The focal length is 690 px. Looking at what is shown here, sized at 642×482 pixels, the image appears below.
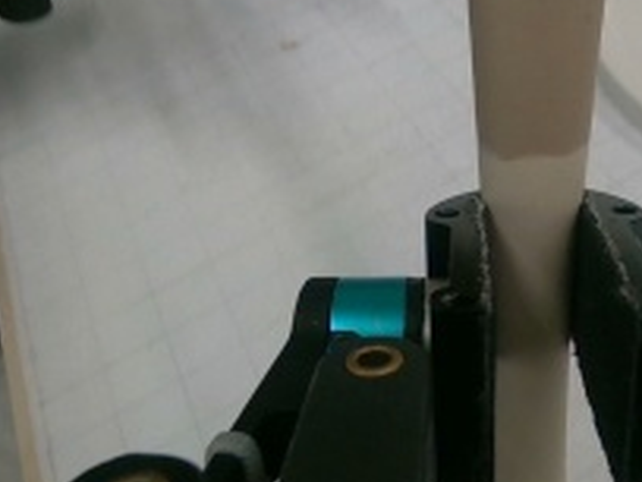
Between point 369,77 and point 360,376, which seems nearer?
point 360,376

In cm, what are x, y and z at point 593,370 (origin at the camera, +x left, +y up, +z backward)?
(-3.5, -1.7, -8.4)

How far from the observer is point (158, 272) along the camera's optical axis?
0.910 feet

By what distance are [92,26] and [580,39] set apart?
360 mm

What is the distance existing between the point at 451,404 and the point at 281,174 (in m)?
0.218

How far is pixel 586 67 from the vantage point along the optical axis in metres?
0.076

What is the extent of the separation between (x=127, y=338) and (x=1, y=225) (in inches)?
3.75

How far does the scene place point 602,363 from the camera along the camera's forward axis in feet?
0.262

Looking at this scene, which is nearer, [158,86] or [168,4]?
[158,86]

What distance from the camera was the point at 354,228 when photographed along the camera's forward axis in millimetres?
259

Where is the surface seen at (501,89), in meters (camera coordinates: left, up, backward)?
(-0.022, 0.018, -0.080)

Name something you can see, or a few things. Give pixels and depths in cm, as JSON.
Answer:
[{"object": "spatula shaft", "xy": [533, 86], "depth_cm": 7.7}]

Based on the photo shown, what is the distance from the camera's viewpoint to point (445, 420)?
0.249 feet

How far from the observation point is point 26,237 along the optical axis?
0.310 metres

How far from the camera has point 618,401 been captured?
0.247ft

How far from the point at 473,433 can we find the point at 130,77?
0.316m

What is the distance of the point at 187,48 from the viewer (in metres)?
0.356

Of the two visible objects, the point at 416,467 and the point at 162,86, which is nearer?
the point at 416,467
